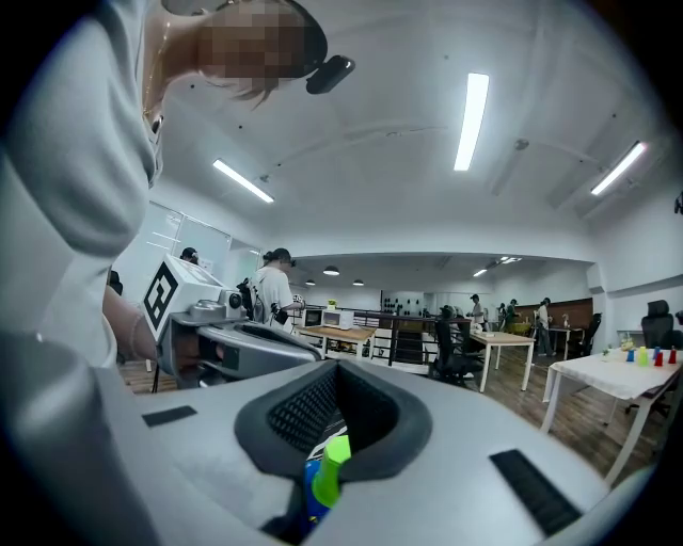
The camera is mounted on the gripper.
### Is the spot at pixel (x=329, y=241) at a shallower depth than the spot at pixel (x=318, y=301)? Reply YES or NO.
YES

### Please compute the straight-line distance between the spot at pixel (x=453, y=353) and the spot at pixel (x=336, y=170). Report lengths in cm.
304 cm

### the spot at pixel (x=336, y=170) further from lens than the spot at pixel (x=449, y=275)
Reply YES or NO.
NO

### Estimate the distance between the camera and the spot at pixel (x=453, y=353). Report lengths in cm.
164 cm

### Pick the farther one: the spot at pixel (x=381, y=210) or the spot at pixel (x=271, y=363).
the spot at pixel (x=381, y=210)

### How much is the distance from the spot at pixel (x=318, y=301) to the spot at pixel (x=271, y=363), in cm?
479 cm

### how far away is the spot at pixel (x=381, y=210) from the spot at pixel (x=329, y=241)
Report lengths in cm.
116 cm

